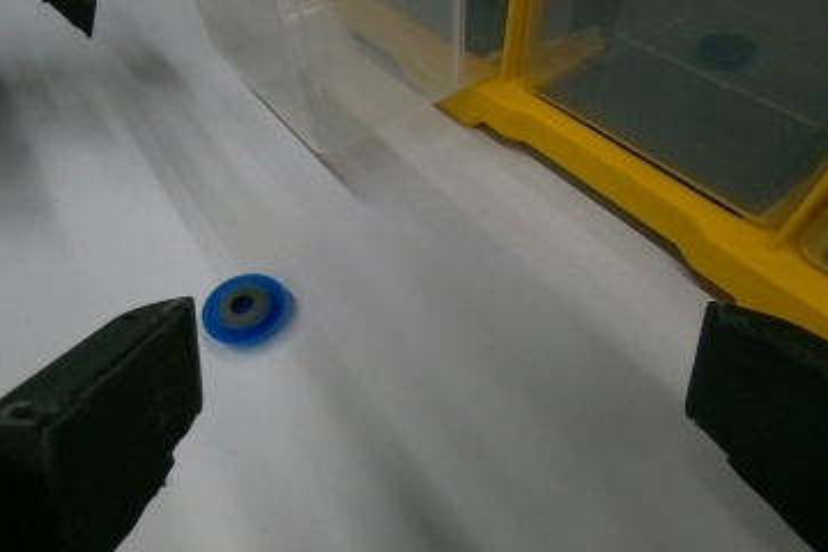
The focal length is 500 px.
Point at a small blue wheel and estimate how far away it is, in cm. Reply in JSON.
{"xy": [249, 304], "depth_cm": 17.5}
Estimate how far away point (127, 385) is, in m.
0.066
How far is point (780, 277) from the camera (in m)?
0.147
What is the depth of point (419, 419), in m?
0.150
